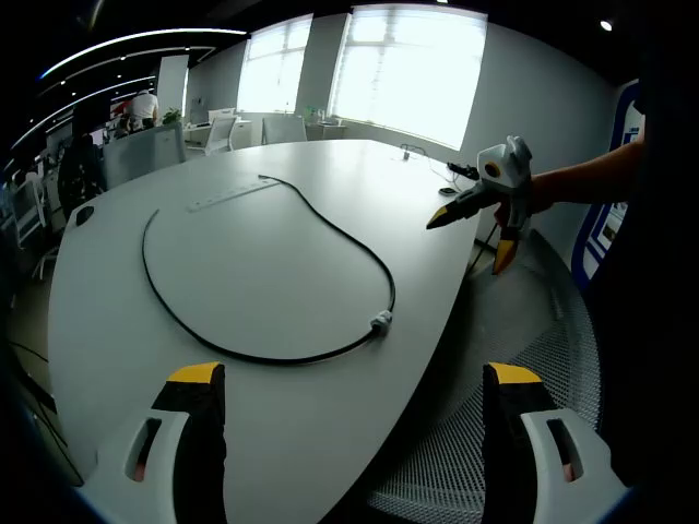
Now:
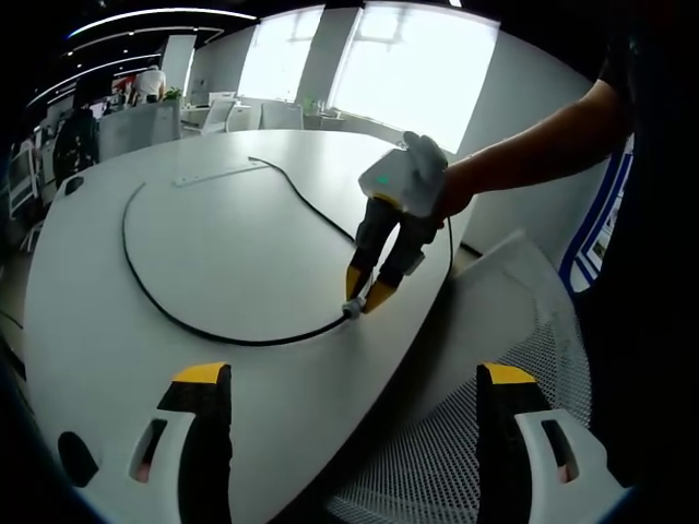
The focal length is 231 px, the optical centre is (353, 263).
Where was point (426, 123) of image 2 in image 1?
[428, 123]
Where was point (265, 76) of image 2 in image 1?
[262, 90]
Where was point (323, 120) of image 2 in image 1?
[325, 129]
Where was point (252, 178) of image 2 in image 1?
[265, 196]
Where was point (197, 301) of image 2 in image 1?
[226, 325]
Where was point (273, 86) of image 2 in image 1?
[271, 99]
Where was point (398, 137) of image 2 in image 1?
[402, 139]
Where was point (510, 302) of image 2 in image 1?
[525, 302]
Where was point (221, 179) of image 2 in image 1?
[233, 200]
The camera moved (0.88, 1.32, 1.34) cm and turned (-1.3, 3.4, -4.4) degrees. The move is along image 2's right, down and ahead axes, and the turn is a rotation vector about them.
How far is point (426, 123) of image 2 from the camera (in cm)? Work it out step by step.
Same point in image 1: (428, 123)
Lens distortion: too large to triangulate
Estimated depth ≈ 205.0 cm
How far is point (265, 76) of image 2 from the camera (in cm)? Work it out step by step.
Same point in image 1: (262, 90)
Lens distortion: too large to triangulate
Estimated depth ≈ 301.5 cm
